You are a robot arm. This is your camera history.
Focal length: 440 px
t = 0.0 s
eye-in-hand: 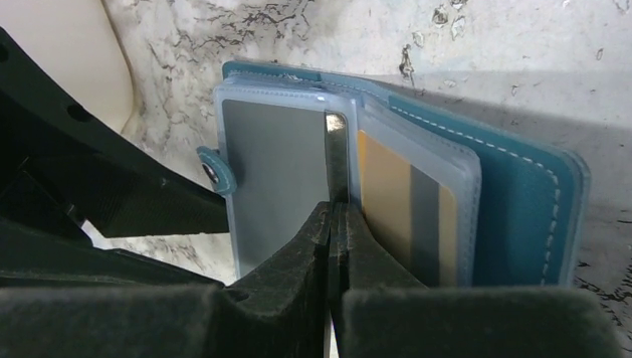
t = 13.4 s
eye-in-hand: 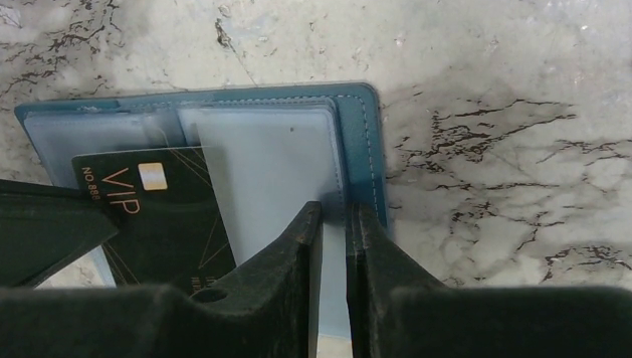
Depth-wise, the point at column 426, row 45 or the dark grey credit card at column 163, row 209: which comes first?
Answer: the point at column 426, row 45
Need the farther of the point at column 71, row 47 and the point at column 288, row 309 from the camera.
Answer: the point at column 71, row 47
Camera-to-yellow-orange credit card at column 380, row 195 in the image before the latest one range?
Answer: 12.8 centimeters
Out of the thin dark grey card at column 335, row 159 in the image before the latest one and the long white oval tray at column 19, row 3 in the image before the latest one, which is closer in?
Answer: the thin dark grey card
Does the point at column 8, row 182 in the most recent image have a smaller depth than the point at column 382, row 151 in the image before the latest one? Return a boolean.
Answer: false
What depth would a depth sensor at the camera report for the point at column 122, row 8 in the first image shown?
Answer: 26.8 centimeters
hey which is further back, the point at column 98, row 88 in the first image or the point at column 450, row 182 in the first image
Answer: the point at column 98, row 88 in the first image
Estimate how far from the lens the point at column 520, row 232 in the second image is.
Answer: 13.5 centimeters
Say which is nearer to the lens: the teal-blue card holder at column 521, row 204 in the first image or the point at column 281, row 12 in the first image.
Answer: the teal-blue card holder at column 521, row 204 in the first image
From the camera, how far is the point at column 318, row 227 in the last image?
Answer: 12.4 centimeters
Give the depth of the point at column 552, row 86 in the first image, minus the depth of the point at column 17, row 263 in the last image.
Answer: -6.9 centimeters
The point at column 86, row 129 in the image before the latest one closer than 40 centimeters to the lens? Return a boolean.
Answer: true
